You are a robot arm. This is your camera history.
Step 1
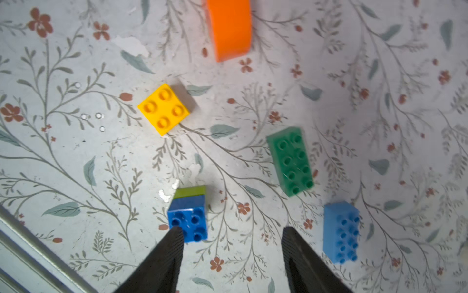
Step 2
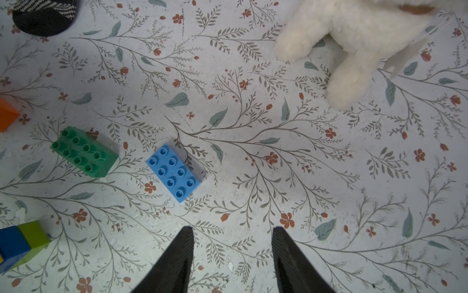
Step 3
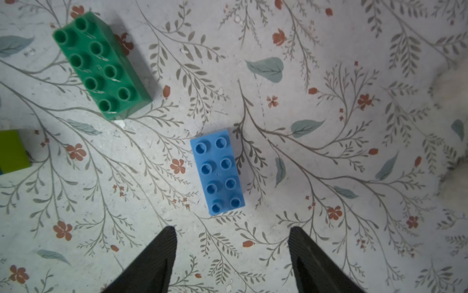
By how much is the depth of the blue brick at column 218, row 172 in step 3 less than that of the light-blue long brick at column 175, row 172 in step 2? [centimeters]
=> 6.3 centimetres
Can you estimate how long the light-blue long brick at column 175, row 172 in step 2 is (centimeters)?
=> 6.4 centimetres
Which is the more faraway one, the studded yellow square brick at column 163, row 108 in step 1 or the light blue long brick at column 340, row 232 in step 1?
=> the light blue long brick
